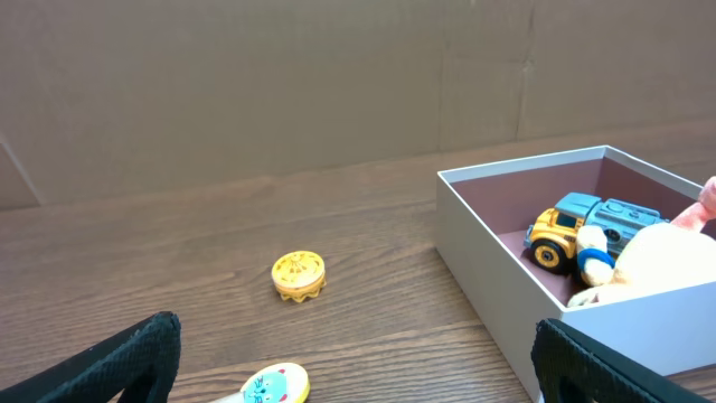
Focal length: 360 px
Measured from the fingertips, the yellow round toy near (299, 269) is 26cm away.
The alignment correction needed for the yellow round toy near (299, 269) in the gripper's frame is 6cm to the left and 14cm down.
